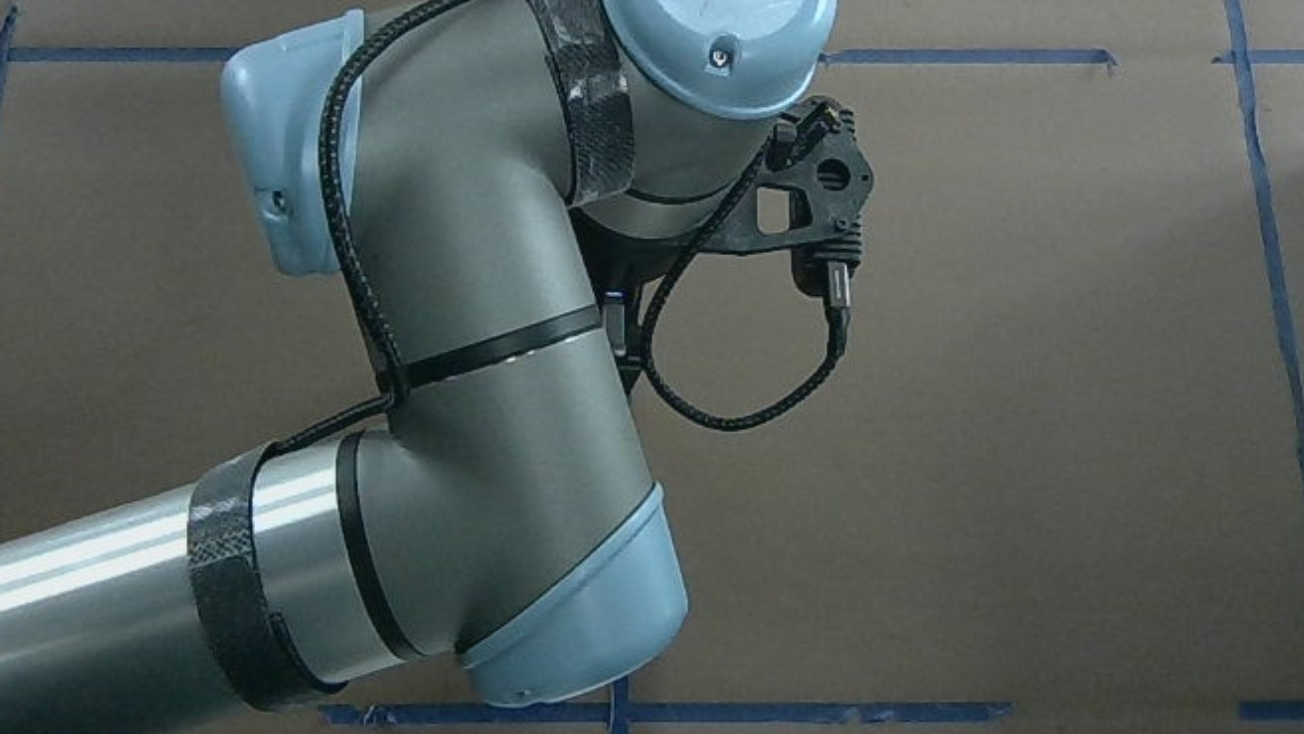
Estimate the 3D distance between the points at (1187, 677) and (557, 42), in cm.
55.8
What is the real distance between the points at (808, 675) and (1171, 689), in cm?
20.0
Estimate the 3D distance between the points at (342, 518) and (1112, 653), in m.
0.515
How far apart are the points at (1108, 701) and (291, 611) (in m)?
0.517
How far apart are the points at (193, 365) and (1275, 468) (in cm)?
63.6
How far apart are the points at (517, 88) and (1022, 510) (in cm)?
49.1
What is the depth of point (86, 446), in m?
0.803
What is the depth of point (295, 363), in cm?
82.3
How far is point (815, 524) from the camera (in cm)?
79.4
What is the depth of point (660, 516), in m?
0.431
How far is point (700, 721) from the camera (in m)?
0.758
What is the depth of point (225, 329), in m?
0.829
